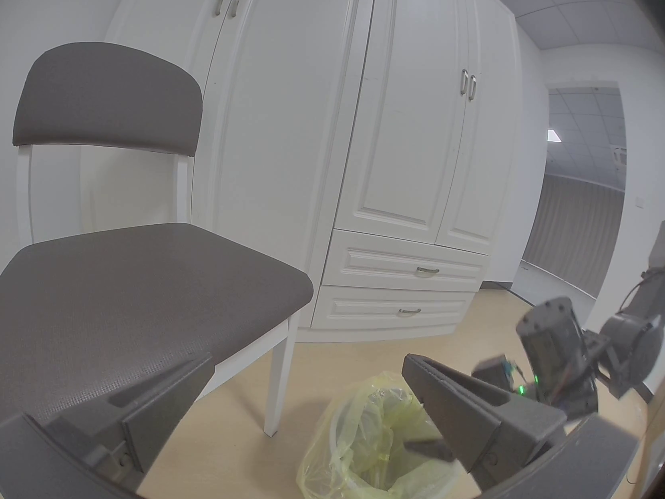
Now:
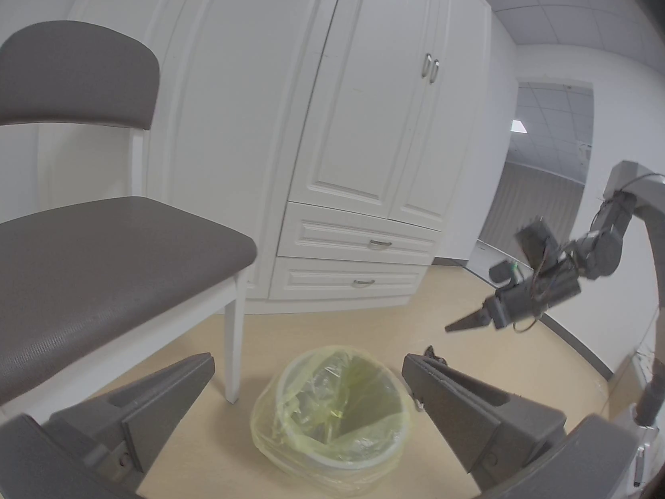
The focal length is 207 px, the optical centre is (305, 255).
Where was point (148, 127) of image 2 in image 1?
[192, 154]
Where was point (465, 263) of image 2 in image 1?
[509, 286]
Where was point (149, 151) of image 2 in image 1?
[194, 177]
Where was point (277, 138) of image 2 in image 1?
[322, 164]
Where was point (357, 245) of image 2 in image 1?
[403, 272]
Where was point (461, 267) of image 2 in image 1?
[506, 290]
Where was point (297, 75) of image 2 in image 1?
[340, 100]
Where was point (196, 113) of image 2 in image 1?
[240, 141]
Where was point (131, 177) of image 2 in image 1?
[176, 203]
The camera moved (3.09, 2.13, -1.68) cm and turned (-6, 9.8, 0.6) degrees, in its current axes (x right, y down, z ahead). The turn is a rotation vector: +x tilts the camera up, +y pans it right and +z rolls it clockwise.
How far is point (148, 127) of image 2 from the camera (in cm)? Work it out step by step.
Match in image 1: (192, 154)
Lens distortion: too large to triangulate
Estimated depth ≈ 35.2 cm
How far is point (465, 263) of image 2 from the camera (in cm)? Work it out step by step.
Match in image 1: (509, 286)
Lens distortion: too large to triangulate
Estimated depth ≈ 216.6 cm
